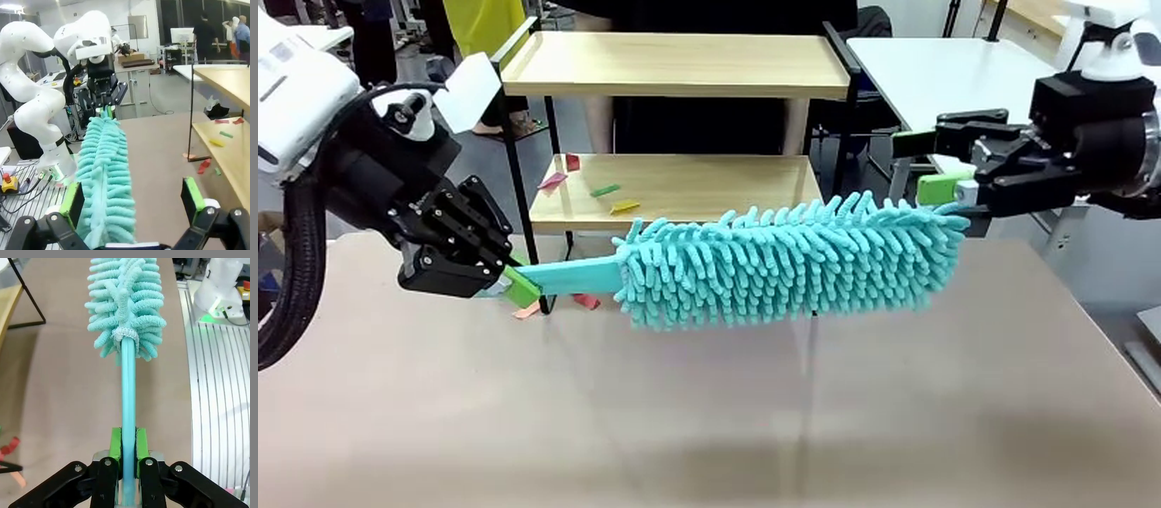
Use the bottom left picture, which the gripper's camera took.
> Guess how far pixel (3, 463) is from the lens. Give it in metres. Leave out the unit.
0.374
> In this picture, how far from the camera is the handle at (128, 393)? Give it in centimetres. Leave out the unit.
13.1
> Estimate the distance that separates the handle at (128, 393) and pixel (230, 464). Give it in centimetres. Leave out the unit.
54.0
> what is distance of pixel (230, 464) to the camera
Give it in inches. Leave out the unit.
19.1
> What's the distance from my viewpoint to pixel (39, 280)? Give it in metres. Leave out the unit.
0.573
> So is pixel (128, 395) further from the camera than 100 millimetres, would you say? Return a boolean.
True
